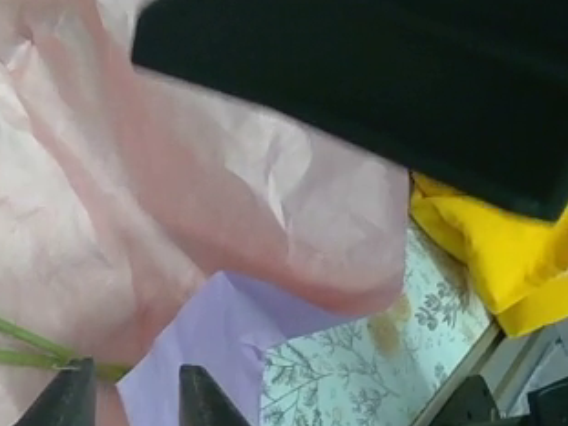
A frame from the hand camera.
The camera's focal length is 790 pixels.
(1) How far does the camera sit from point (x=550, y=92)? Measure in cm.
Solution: 13.6 centimetres.
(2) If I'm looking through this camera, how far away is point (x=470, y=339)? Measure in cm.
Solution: 66.9 centimetres.
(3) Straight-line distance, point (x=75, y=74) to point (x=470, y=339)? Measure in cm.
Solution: 43.1 centimetres.
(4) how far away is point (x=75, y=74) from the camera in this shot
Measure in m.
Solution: 0.359 metres.
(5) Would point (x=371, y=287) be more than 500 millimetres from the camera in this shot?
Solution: No.
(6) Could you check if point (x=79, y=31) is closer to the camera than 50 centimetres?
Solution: Yes.
